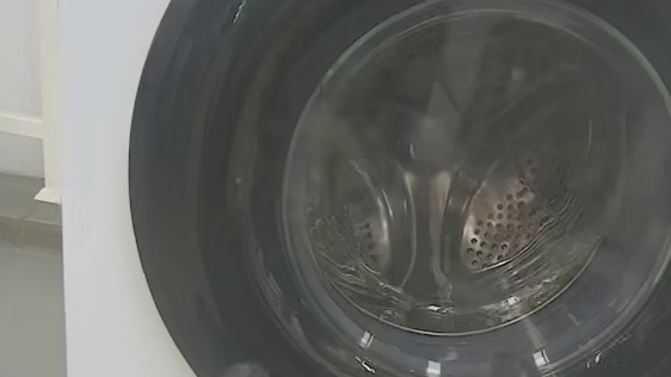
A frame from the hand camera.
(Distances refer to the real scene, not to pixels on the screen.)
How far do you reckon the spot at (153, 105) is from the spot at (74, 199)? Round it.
0.10 m.

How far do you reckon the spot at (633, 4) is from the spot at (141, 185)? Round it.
0.31 m.

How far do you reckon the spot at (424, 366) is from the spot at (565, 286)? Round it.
0.13 m.

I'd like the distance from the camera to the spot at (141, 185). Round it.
0.37 m.

